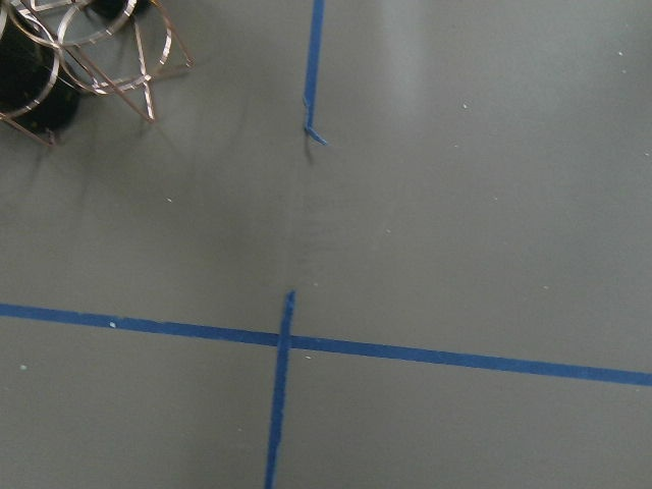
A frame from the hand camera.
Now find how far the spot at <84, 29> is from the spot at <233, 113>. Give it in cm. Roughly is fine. 16 centimetres.
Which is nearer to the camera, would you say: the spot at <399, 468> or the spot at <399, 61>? The spot at <399, 468>.
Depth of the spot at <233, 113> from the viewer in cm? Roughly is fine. 41 centimetres.
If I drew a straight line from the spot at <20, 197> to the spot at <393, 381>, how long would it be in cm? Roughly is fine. 34 centimetres.
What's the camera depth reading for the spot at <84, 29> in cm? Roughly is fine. 42 centimetres.
